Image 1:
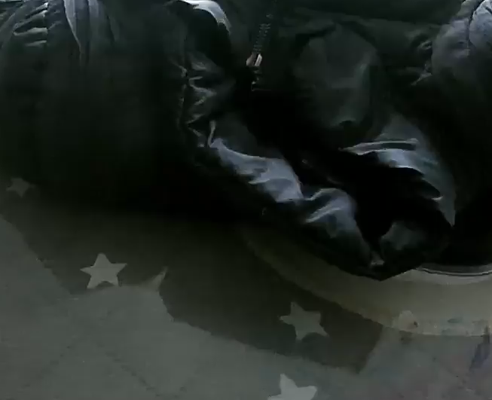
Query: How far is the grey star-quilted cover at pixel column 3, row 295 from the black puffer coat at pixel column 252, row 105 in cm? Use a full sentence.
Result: The real-world distance between the grey star-quilted cover at pixel column 3, row 295 and the black puffer coat at pixel column 252, row 105 is approximately 17.3 centimetres.
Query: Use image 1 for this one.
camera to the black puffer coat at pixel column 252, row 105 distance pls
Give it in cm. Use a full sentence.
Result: The estimated depth of the black puffer coat at pixel column 252, row 105 from the camera is 26.3 centimetres.
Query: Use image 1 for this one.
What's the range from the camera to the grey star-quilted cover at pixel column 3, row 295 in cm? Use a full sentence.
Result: Seen from the camera, the grey star-quilted cover at pixel column 3, row 295 lies at a depth of 21.6 centimetres.
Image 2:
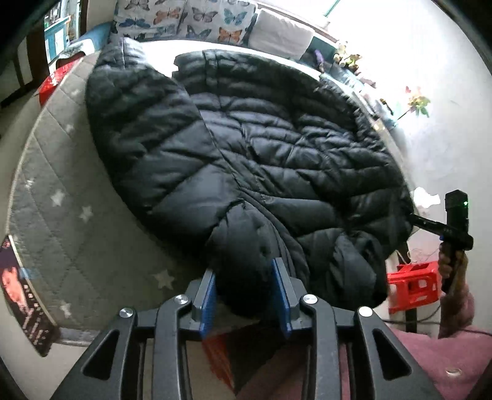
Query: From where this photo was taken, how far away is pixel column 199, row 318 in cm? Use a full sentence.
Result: Pixel column 199, row 318 is at a depth of 6.8 centimetres.
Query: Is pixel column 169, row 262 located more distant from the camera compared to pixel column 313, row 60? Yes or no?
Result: no
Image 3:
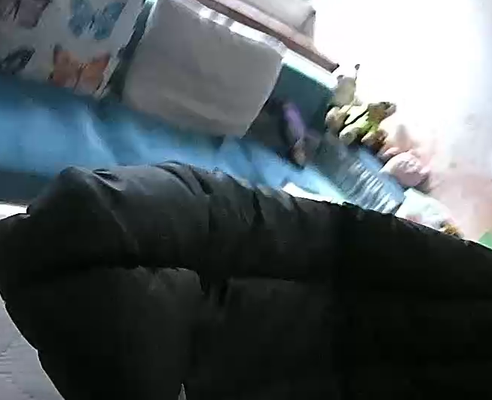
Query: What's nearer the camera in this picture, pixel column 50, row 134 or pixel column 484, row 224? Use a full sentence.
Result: Comparing pixel column 50, row 134 with pixel column 484, row 224, the nearer to the camera is pixel column 50, row 134.
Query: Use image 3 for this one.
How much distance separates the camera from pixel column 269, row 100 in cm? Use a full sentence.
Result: The range from the camera to pixel column 269, row 100 is 195.2 centimetres.
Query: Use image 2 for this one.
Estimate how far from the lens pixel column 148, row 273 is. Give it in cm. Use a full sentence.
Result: The distance between the lens and pixel column 148, row 273 is 21.2 centimetres.
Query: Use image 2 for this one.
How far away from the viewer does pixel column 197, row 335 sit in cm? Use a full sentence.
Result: Pixel column 197, row 335 appears at a camera distance of 6.3 centimetres.
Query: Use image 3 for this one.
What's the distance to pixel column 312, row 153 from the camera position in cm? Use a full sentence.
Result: The distance from the camera to pixel column 312, row 153 is 218.3 centimetres.
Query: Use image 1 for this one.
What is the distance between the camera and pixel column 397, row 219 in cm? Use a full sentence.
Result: Pixel column 397, row 219 sits 22.1 centimetres from the camera.
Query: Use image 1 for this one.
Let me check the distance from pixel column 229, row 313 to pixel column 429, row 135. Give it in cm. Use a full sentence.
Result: Pixel column 429, row 135 lies at a distance from pixel column 229, row 313 of about 15.7 centimetres.
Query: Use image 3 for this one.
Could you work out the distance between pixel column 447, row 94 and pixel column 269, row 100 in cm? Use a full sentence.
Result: Measured point to point, pixel column 447, row 94 and pixel column 269, row 100 are 85.4 centimetres apart.
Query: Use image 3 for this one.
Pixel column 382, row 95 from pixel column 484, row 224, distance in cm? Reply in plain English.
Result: Straight-line distance, pixel column 382, row 95 to pixel column 484, row 224: 84.5 centimetres.
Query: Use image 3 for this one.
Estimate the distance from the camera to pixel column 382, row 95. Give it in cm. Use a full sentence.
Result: The distance between the lens and pixel column 382, row 95 is 228.1 centimetres.
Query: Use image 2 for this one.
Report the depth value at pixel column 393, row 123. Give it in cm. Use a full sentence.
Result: The z-distance from the camera to pixel column 393, row 123 is 114.6 centimetres.
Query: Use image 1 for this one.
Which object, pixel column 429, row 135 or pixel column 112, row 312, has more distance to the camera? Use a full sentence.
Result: Comparing pixel column 429, row 135 with pixel column 112, row 312, the object at greater depth is pixel column 429, row 135.
